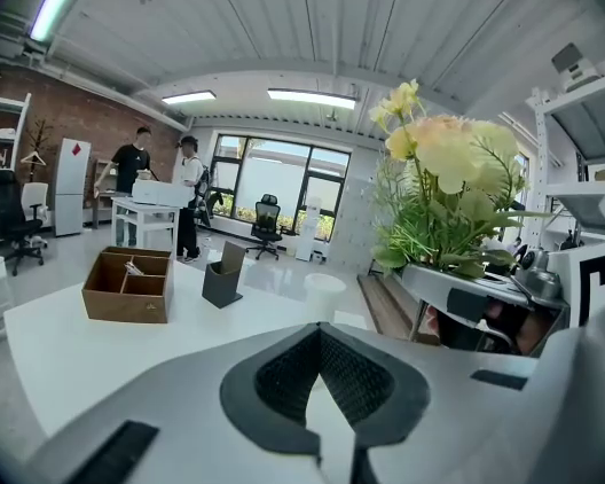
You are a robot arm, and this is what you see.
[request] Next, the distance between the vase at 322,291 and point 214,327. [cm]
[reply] About 28.1 cm.
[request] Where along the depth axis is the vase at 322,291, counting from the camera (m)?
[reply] Depth: 0.238 m.
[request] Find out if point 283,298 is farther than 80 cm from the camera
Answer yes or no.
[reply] No
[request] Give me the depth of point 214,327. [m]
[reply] 0.350 m.
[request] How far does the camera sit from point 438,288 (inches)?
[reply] Point 438,288 sits about 4.2 in away.
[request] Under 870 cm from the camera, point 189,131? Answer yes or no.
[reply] Yes
